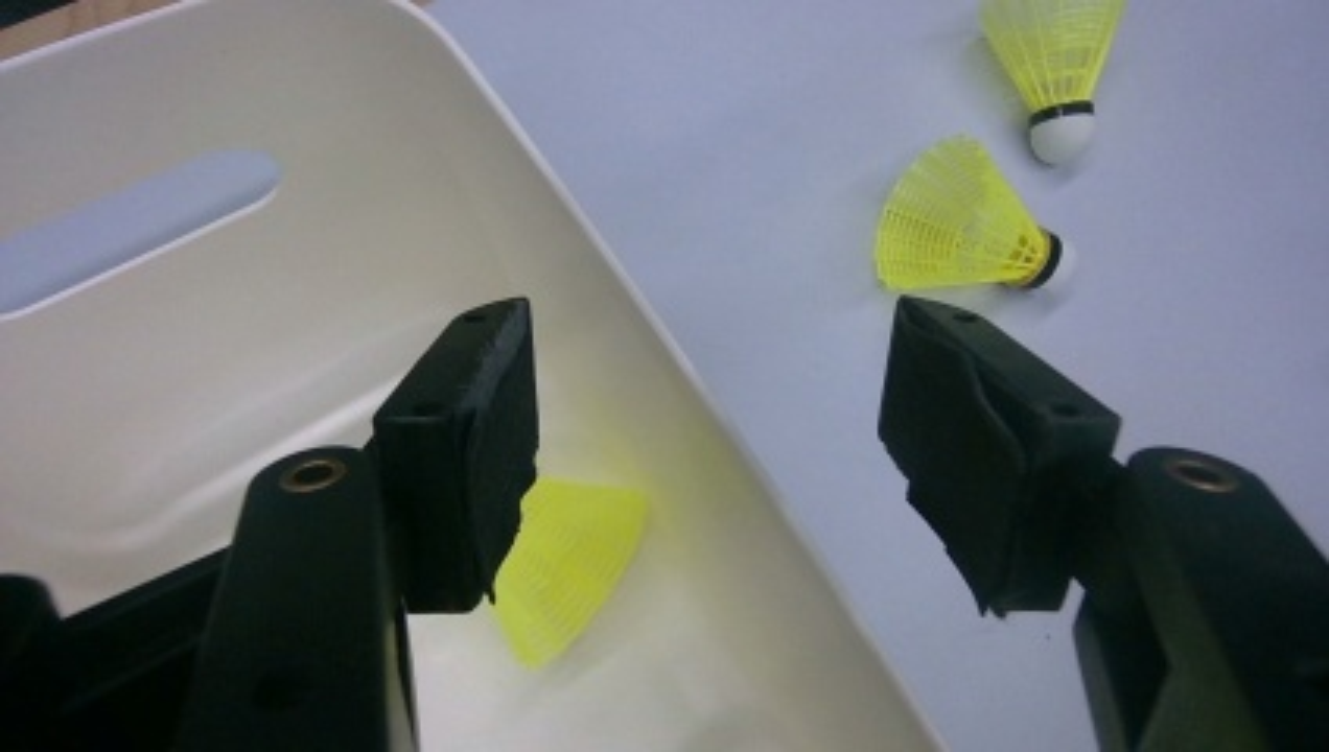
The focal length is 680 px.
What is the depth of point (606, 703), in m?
0.240
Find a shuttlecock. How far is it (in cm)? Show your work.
Position in the image: (960, 236)
Edge pixels: (973, 139), (973, 283)
Size in the image = 283 - 139 = 144 px
Real size ≈ 5.6 cm
Distance = focal length × real size / size in the image = 680 × 5.6 / 144 = 26.4 cm
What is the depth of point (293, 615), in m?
0.055
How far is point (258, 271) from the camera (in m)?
0.209
